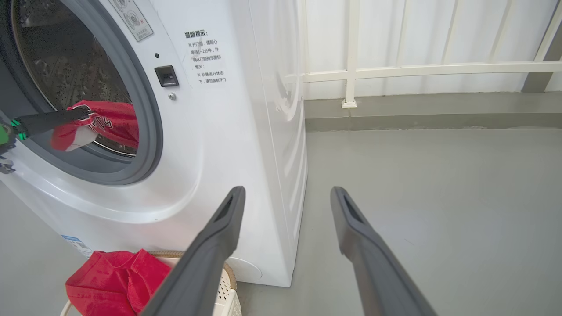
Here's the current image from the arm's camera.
foreground pick, the spot at pixel <401, 33> vs the spot at pixel <158, 272> = spot at pixel <158, 272>
the spot at pixel <76, 138> camera range (meters) = 0.297
camera depth of the spot at pixel <375, 73> (meters) = 0.905
distance camera to the spot at pixel <355, 302> (meters) = 0.416
the spot at pixel <424, 70> depth value (meters) = 0.869
the spot at pixel <70, 175> depth estimate (meters) = 0.382
the spot at pixel <375, 73> distance from the spot at pixel <424, 70> (meters) = 0.196
